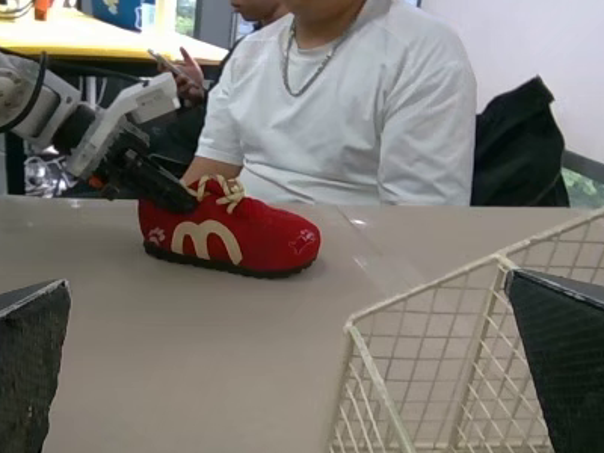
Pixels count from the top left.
<question>In this picture, how far from the camera is the white shirt at (338, 94)?</question>
<answer>882 mm from the camera.</answer>
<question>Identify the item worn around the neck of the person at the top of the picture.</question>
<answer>A chain necklace</answer>
<question>Which of the surface at (33, 139) and the surface at (402, 169) is at the greater distance from the camera?</question>
<answer>It would be the surface at (402, 169).</answer>
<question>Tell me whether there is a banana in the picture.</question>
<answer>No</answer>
<question>Length of the straight line joining the surface at (355, 343) and the white shirt at (338, 94)?</question>
<answer>Roughly 660 mm in a straight line.</answer>
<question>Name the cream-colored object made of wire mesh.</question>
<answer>A wire basket</answer>
<question>Work out how far the surface at (316, 2) is from the camera's viewpoint.</question>
<answer>876 mm, roughly.</answer>
